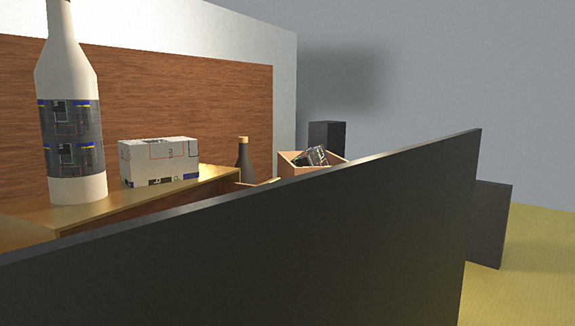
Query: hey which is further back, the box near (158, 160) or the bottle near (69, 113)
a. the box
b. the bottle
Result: a
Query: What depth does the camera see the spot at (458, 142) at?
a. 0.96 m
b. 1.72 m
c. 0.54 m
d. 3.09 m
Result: a
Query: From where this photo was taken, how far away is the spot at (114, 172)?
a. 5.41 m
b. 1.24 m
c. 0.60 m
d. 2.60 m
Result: b
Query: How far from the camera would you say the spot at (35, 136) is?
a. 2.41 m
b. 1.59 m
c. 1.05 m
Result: c
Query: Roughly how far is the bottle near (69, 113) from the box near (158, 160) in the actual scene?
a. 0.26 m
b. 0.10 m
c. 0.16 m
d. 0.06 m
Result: c
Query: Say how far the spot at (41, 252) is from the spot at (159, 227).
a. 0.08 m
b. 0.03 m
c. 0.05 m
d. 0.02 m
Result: a
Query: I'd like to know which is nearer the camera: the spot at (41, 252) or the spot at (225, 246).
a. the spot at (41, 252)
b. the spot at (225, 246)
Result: a
